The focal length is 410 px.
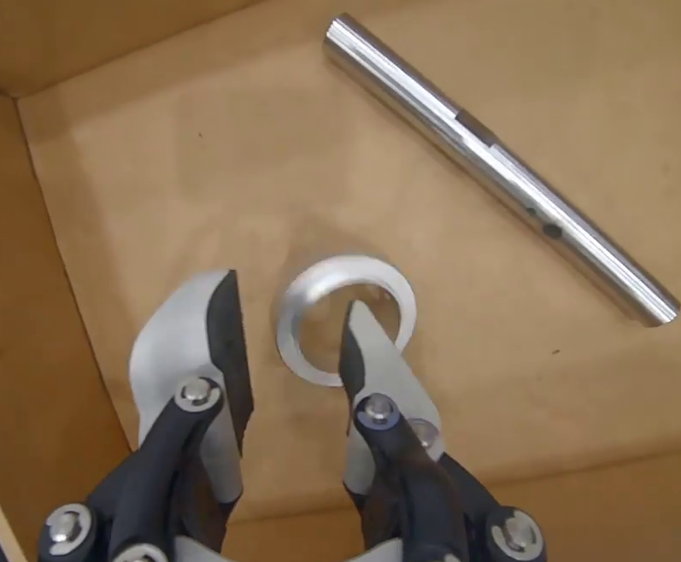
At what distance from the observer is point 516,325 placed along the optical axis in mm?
166

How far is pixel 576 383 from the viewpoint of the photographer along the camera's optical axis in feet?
0.558

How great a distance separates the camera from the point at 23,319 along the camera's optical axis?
0.126 metres

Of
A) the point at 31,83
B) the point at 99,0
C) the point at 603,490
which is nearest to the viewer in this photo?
the point at 99,0

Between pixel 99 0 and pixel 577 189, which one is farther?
pixel 577 189

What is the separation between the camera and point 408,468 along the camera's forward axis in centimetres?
7.9

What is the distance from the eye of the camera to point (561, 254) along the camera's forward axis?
0.163 m

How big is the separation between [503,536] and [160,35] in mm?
179

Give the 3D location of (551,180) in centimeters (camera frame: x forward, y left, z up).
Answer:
(16.0, -7.4, 3.5)

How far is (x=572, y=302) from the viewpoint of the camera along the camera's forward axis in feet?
0.543

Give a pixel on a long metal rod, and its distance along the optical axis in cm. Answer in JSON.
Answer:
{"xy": [501, 168], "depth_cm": 15.2}

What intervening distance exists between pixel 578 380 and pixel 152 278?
0.173 m

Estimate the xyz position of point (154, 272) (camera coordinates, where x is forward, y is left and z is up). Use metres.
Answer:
(0.159, 0.076, 0.004)

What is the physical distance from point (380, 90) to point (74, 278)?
5.53 inches

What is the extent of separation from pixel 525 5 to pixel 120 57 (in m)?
0.147

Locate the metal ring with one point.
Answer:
(344, 268)

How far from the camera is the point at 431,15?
0.498 feet

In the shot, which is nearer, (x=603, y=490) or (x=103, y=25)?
(x=103, y=25)

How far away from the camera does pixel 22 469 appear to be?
10.8 cm
